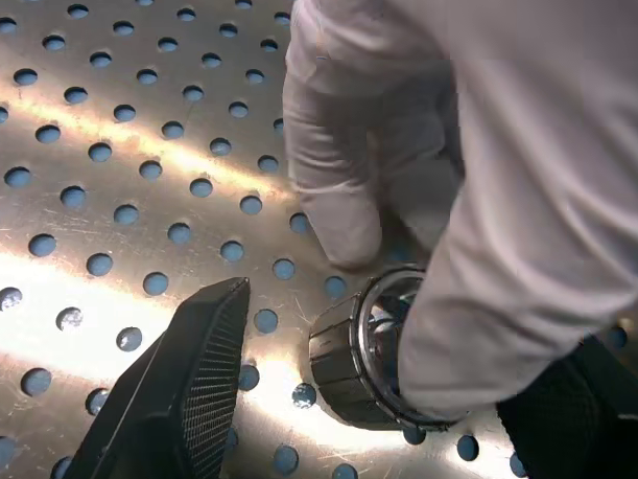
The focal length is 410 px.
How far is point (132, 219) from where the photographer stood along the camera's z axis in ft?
0.42

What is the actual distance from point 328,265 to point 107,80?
0.10m

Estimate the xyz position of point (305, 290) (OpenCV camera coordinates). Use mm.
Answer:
(-4, 16, 128)

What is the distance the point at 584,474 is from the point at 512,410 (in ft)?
0.05

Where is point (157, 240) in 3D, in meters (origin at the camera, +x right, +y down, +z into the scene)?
(-0.050, 0.000, 0.125)

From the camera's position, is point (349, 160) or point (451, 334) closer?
point (451, 334)

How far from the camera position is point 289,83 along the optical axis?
0.321 feet

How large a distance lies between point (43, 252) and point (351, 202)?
0.299ft

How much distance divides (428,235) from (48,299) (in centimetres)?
11.7

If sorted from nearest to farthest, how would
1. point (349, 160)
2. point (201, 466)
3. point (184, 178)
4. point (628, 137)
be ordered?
point (628, 137)
point (201, 466)
point (349, 160)
point (184, 178)

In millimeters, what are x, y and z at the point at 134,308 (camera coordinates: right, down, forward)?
(-52, 19, 115)

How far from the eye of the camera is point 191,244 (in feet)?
0.42

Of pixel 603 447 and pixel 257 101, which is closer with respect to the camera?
pixel 603 447

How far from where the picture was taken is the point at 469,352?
63 mm

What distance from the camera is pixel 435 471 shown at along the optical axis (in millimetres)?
116

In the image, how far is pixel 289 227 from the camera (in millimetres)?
136

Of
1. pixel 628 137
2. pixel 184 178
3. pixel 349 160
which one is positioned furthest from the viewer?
pixel 184 178

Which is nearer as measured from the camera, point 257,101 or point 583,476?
point 583,476

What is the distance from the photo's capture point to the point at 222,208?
134mm

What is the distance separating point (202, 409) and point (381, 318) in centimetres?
4.3

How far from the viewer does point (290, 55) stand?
92 mm

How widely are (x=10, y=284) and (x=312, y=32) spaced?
10.5cm

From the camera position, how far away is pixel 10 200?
0.12 metres
